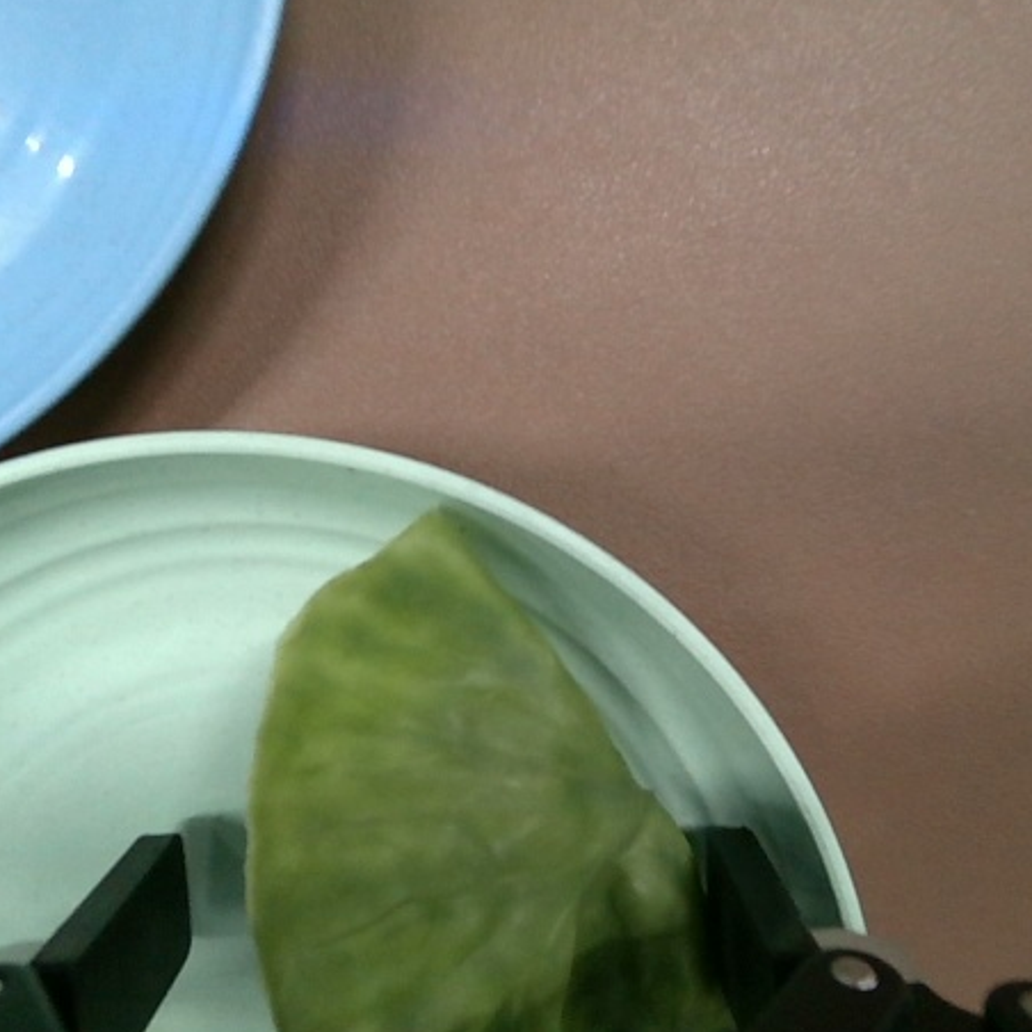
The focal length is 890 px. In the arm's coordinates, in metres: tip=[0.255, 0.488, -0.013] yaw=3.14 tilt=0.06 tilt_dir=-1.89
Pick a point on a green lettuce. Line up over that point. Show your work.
Green lettuce: at (460, 836)
Going straight down, the gripper lands at: (449, 841)
Error right in the image ≈ 0.003 m
Error up in the image ≈ 0.016 m
Image right, in the arm's axes = (cos(yaw), sin(yaw)) = (cos(3.14), sin(3.14)) = (-1.000, 0.002)
Image up, in the arm's axes = (-sin(yaw), cos(yaw)) = (-0.002, -1.000)
Move = error right × image right + error up × image up = 0.003 × (-1.000, 0.002) + 0.016 × (-0.002, -1.000) = (-0.003, -0.016) m
New position = tip + move = (0.255, 0.488) + (-0.003, -0.016) = (0.252, 0.472) m
Length of the move = √((-0.003)² + (-0.016)²) = 0.016 m
Already lined up (within 0.02 m)? 0.016 < 0.02, so yes
